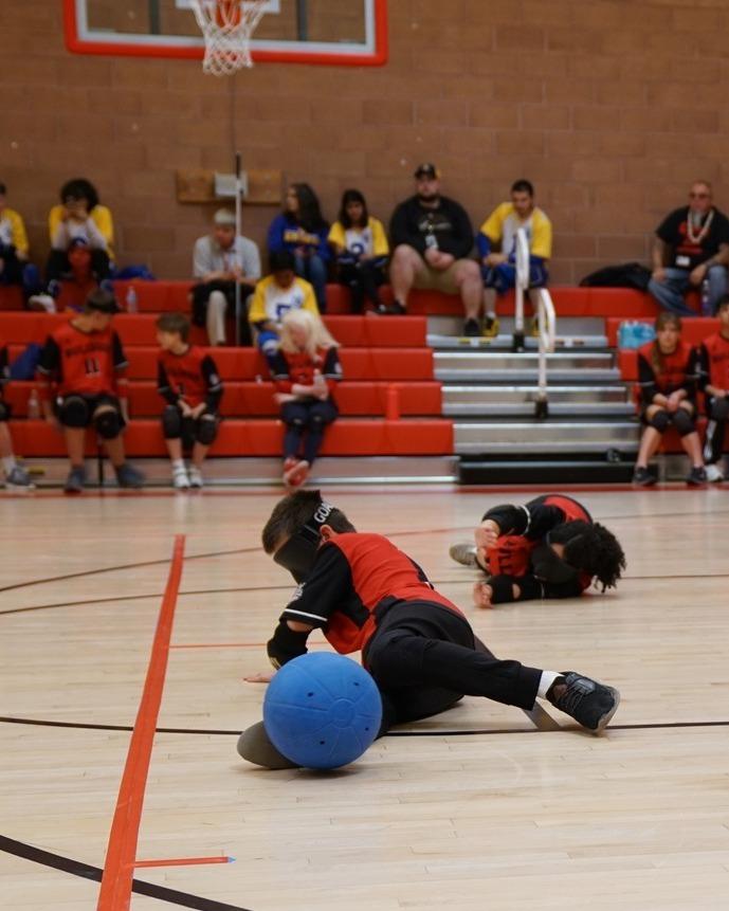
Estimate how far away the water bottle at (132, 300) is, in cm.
1207.8
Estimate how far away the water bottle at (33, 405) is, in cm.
1084.4
